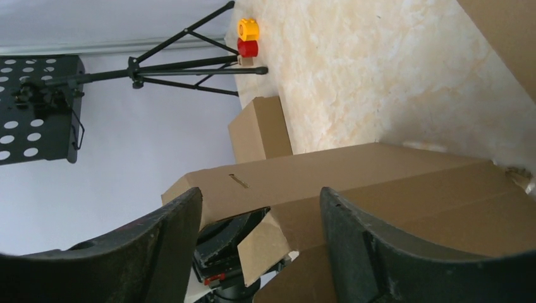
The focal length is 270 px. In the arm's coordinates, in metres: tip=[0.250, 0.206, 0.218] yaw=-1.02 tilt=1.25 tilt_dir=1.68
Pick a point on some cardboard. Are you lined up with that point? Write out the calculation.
Cardboard: pixel (503, 18)
Where the gripper would land, going straight down: (503, 141)
Offset right in the image ≈ -0.010 m
Offset up in the image ≈ 0.086 m
Image right, in the arm's axes = (cos(yaw), sin(yaw)) = (cos(-1.02), sin(-1.02)) = (0.523, -0.852)
Image up, in the arm's axes = (-sin(yaw), cos(yaw)) = (0.852, 0.523)
Move = offset right · image right + offset up · image up = -0.010 · (0.523, -0.852) + 0.086 · (0.852, 0.523) = (0.068, 0.053) m
Target = tip + move = (0.250, 0.206) + (0.068, 0.053) = (0.318, 0.259) m
Length of the move = √(0.068² + 0.053²) = 0.086 m
Lined up (within 0.02 m)? 0.086 ≥ 0.02, so no
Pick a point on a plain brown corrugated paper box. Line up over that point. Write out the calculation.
Plain brown corrugated paper box: pixel (442, 195)
Where the gripper would land, going straight down: (503, 141)
Offset right in the image ≈ 0.018 m (measured parallel to the ground, though from here the point appears left of the landing spot)
Offset up in the image ≈ -0.020 m
Image right, in the arm's axes = (cos(yaw), sin(yaw)) = (cos(-1.02), sin(-1.02)) = (0.523, -0.852)
Image up, in the arm's axes = (-sin(yaw), cos(yaw)) = (0.852, 0.523)
Move = offset right · image right + offset up · image up = 0.018 · (0.523, -0.852) + (-0.020) · (0.852, 0.523) = (-0.008, -0.026) m
Target = tip + move = (0.250, 0.206) + (-0.008, -0.026) = (0.242, 0.180) m
Length of the move = √((-0.008)² + (-0.026)²) = 0.027 m
Lined up before the move (within 0.02 m)? 0.027 ≥ 0.02, so no
